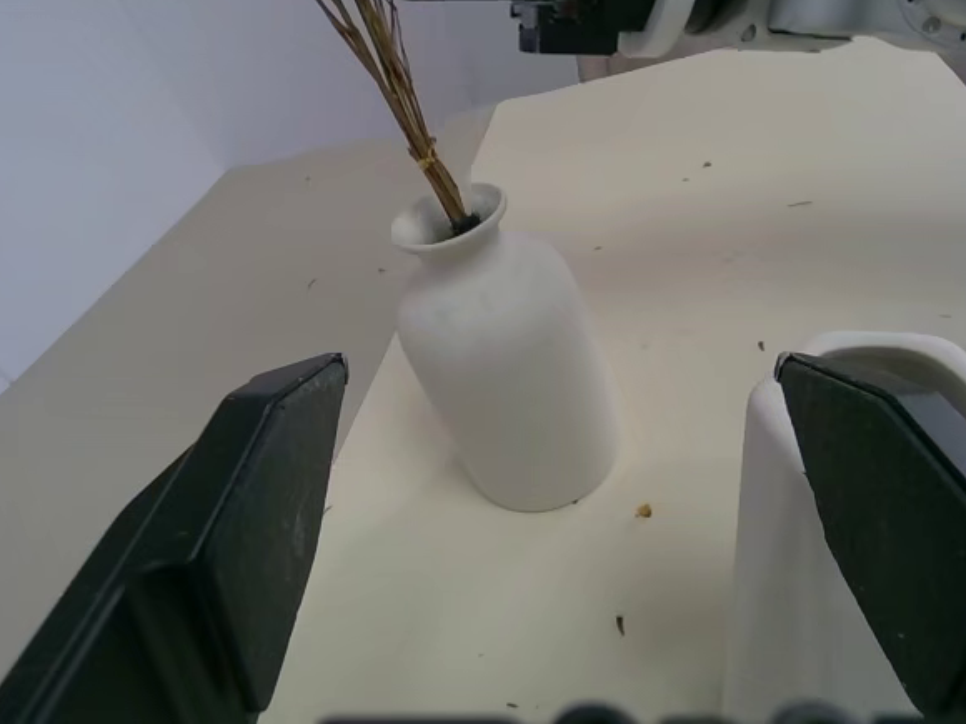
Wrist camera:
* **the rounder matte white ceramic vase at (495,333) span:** 0.154 metres.
